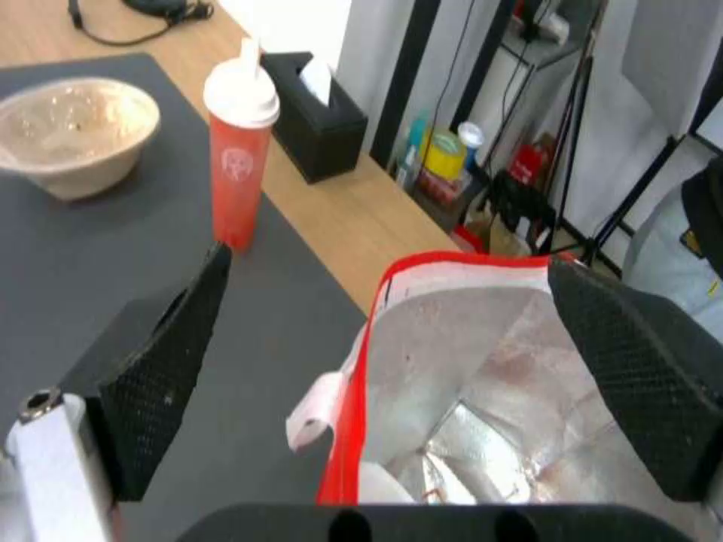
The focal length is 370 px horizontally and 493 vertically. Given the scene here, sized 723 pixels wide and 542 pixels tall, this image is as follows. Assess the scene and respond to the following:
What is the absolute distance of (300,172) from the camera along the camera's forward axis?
0.700 metres

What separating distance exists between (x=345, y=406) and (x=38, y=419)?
0.463 feet

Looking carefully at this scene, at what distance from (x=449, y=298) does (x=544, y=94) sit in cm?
204.0

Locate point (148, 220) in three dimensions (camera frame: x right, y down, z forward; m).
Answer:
(-0.308, -0.055, 0.528)

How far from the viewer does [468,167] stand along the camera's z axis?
106.2 cm

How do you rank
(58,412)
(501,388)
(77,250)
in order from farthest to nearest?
(77,250)
(501,388)
(58,412)

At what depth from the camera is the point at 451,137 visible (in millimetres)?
974

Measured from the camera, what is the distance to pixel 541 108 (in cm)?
211.3

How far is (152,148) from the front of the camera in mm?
612

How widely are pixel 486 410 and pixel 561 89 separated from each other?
7.911 ft

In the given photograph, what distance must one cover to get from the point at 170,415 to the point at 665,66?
1.657 metres

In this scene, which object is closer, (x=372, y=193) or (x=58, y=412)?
(x=58, y=412)

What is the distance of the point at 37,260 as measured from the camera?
0.438 m

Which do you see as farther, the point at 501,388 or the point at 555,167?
the point at 555,167

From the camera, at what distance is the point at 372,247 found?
2.153 ft

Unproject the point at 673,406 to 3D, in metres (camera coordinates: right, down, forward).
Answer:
(0.064, 0.021, 0.075)

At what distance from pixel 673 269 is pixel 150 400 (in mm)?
956

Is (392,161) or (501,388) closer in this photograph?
(501,388)

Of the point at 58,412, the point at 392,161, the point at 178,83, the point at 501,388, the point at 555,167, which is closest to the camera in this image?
the point at 58,412

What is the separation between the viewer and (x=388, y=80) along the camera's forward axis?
95.2 cm

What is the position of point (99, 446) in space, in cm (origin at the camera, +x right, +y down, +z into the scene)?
(-5.0, 2.5, 6.9)

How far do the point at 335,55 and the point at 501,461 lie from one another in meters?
0.678

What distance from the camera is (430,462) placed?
1.436ft
